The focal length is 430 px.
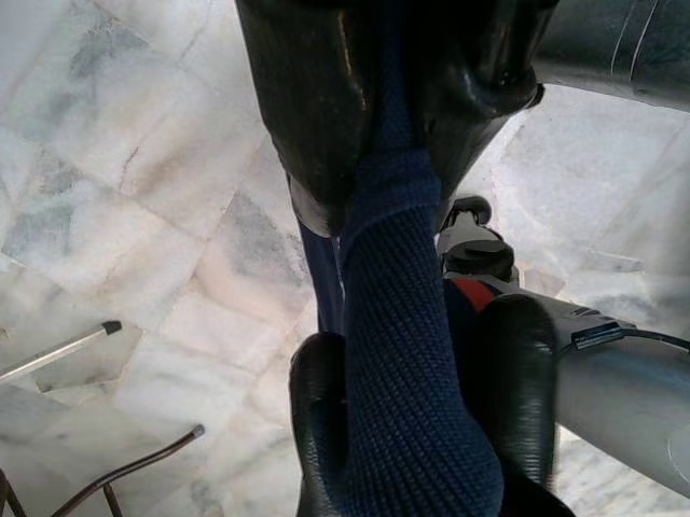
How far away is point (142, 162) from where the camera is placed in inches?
31.54

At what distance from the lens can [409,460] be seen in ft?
0.176

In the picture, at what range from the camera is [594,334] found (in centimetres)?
29.0

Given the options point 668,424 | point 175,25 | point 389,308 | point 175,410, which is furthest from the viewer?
point 175,410

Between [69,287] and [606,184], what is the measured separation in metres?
1.091

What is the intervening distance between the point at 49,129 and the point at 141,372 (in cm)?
53.7

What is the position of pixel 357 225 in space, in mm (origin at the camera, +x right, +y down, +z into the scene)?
(2, -6, 62)

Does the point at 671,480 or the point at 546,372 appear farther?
the point at 671,480

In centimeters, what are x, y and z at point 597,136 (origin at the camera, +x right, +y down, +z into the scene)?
(46.0, -23.5, 78.0)

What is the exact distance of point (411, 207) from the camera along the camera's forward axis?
2.38 inches

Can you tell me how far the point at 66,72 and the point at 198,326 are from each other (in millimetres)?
535

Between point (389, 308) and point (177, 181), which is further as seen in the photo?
point (177, 181)

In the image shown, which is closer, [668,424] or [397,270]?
[397,270]

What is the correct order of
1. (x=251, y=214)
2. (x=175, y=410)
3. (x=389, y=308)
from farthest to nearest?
(x=175, y=410)
(x=251, y=214)
(x=389, y=308)

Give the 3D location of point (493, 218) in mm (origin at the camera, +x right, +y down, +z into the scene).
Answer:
(289, -92, 840)

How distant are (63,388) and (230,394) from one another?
383 millimetres

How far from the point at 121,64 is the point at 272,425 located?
0.848 metres

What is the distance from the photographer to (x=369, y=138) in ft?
0.204

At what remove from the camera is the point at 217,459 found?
3.665 feet

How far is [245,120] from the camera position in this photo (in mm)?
789

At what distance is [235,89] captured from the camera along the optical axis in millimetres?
764

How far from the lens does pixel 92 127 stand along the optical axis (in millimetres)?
777

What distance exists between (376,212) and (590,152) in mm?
881
